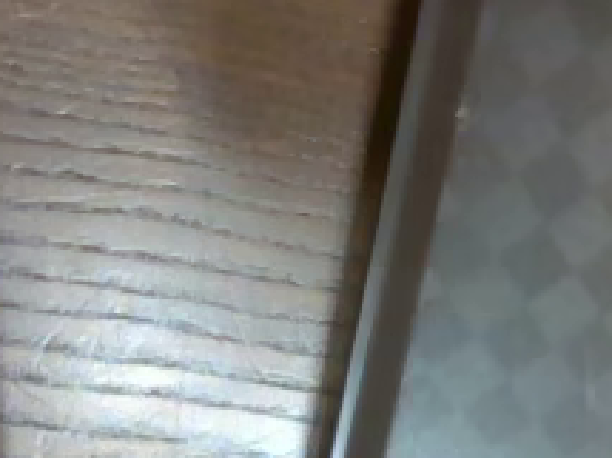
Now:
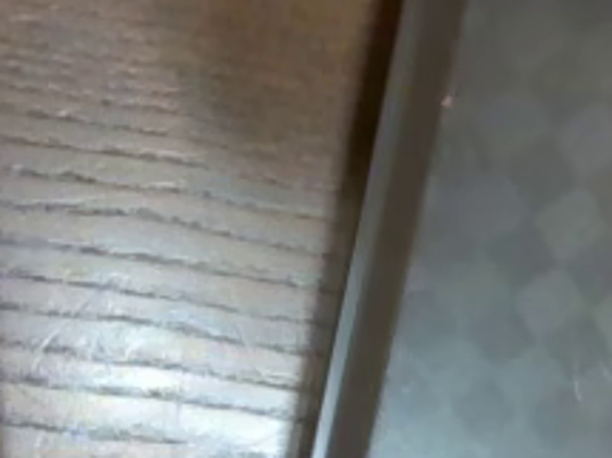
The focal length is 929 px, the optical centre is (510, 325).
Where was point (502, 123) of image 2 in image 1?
[506, 123]
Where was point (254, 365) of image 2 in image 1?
[254, 363]
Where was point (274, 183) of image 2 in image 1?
[277, 183]
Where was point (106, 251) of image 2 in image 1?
[107, 250]
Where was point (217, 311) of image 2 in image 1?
[219, 311]
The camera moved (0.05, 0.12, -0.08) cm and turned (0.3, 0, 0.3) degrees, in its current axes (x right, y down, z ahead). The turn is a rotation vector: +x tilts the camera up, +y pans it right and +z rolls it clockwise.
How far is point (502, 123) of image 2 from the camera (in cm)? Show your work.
Same point in image 1: (506, 123)
Lens distortion: small
With the camera's turn undone = (506, 123) rotated by (-0.3, 0, -0.3) degrees = (505, 128)
Parallax in y = 128 - 123 = 5 px, too small to triangulate
Depth: about 18.5 cm
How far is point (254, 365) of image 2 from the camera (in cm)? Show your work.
Same point in image 1: (254, 363)
Lens distortion: small
With the camera's turn undone = (254, 363) rotated by (-0.3, 0, -0.3) degrees = (254, 369)
Parallax in y = 369 - 365 = 4 px, too small to triangulate
Depth: about 19.1 cm
